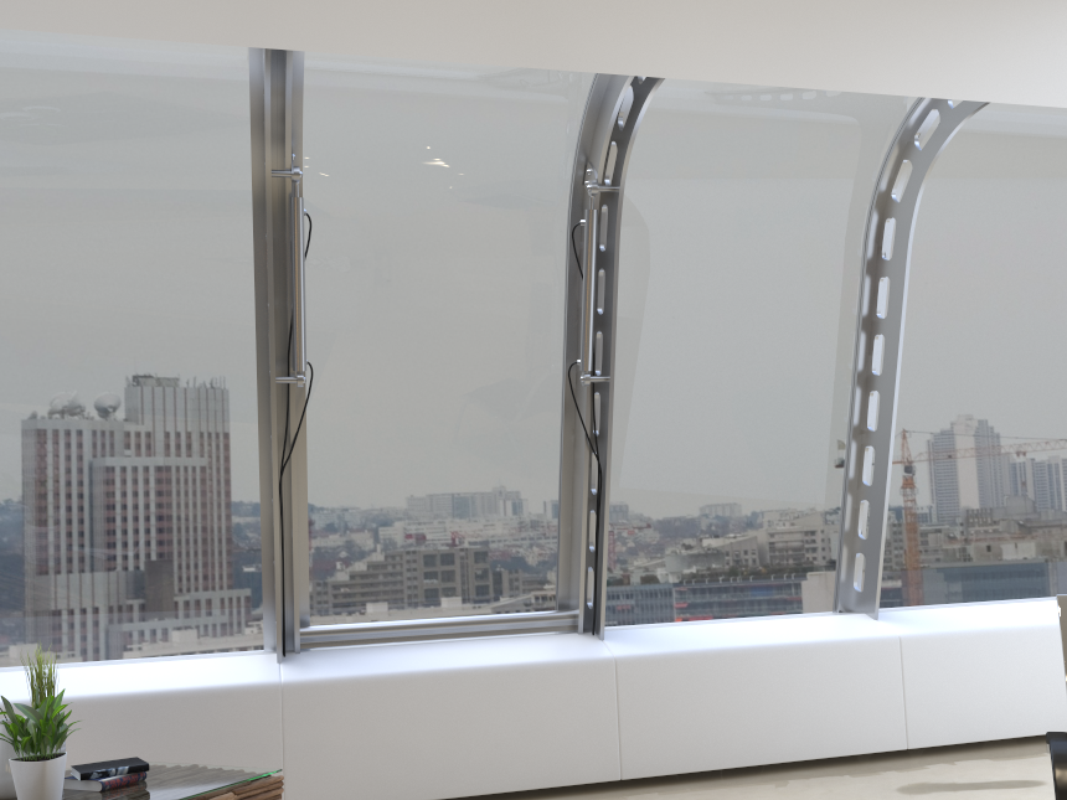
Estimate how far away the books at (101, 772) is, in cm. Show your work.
Edges: (64, 781), (148, 770)
Real size ≈ 29.0 cm
Apparent size = √((148 - 64)² + (781 - 770)²) = 85 px
Focal length ≈ 1100 px
Depth = focal length · real size / apparent size = 1100 · 29.0 / 85 = 375.3 cm
